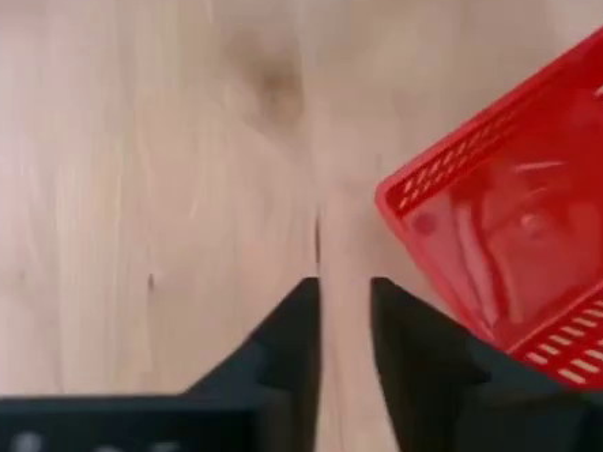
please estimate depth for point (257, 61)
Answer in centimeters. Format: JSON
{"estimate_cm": 25.4}
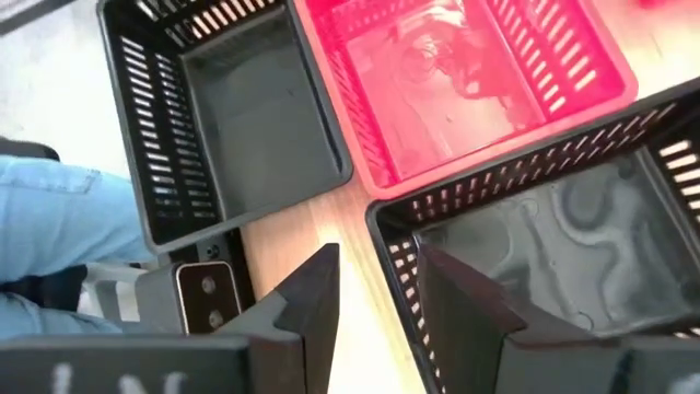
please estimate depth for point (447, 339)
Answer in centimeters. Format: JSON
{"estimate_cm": 8.1}
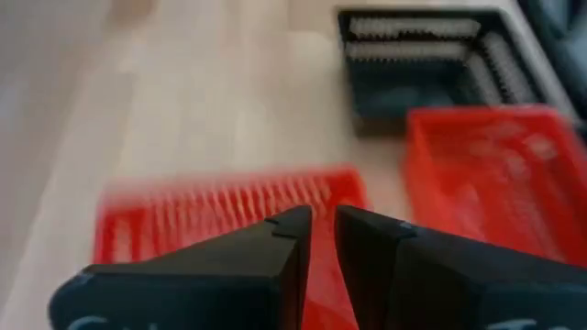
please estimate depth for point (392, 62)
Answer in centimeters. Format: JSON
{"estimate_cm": 31.4}
